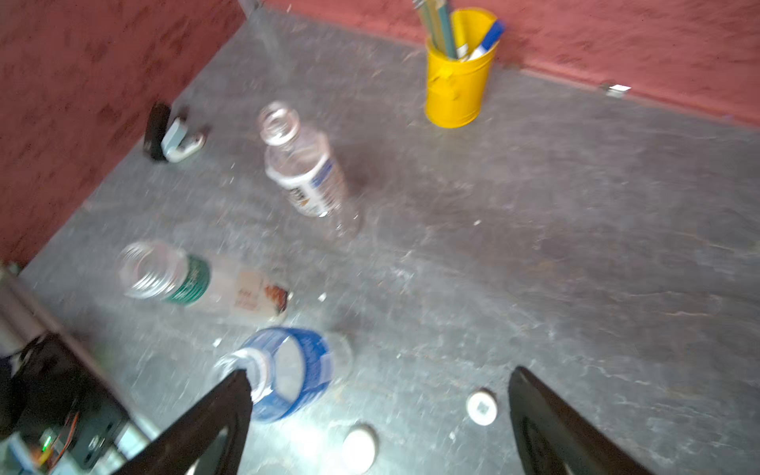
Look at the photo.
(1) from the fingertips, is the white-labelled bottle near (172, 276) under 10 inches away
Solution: yes
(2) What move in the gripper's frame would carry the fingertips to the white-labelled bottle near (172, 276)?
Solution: left: 6.4 inches, down: 1.4 inches, forward: 4.4 inches
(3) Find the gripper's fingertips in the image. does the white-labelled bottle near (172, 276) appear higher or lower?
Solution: higher
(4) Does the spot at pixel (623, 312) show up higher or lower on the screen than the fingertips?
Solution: higher
